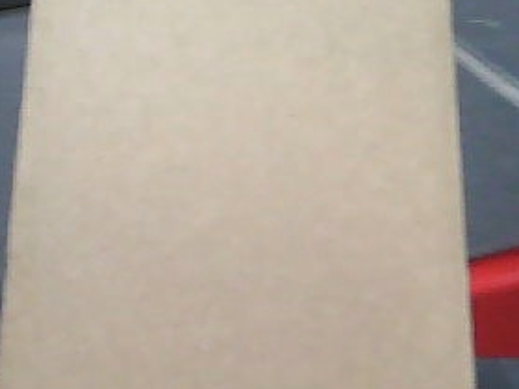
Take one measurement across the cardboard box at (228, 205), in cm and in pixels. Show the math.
Physical size ≈ 4.4 cm
Endpoints: (12, 205), (464, 205)
Apparent size = 464 − 12 = 452 px
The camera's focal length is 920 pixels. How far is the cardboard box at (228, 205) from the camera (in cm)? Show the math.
Distance = focal length × physical size ÷ apparent size = 920 × 4.4 ÷ 452 = 9.0 cm
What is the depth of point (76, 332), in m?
0.086
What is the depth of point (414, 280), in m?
0.085
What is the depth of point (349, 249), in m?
0.086
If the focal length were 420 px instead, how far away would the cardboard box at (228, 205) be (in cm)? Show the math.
Distance = focal length × physical size ÷ apparent size = 420 × 4.4 ÷ 452 = 4.1 cm
